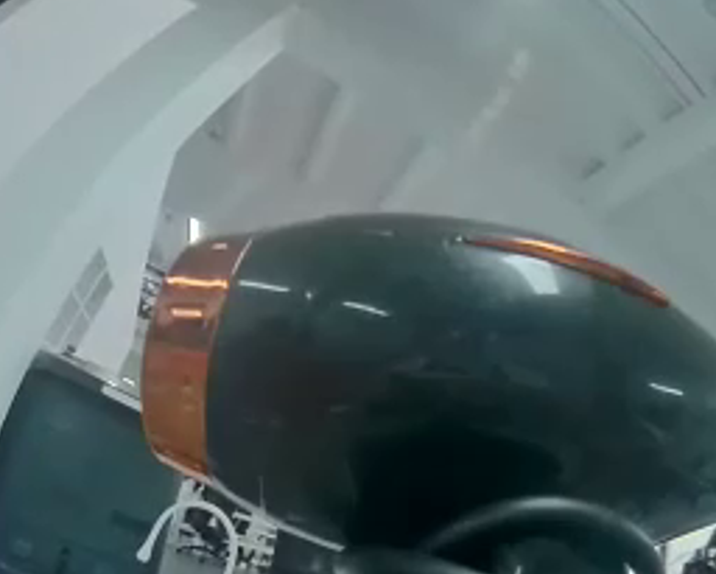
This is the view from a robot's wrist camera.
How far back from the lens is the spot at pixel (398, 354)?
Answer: 0.10 metres
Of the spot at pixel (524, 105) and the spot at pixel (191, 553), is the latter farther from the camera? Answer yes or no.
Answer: yes
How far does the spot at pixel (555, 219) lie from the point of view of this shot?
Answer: 1.81 metres
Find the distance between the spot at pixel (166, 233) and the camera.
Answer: 7.09 metres
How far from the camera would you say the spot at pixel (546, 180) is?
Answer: 1.73 metres
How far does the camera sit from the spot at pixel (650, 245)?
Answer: 1.82 metres
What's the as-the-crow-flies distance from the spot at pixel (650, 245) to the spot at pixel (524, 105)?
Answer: 0.95 metres
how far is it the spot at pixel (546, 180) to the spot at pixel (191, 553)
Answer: 6.20 metres
